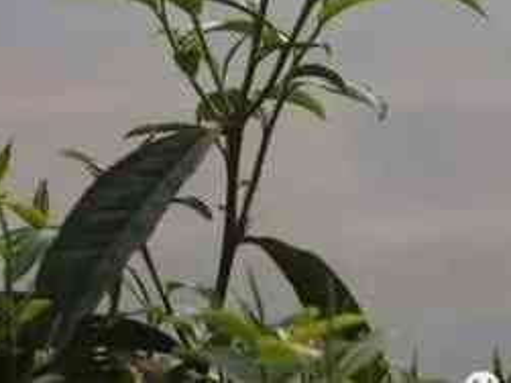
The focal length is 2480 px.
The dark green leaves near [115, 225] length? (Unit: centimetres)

10.0 centimeters

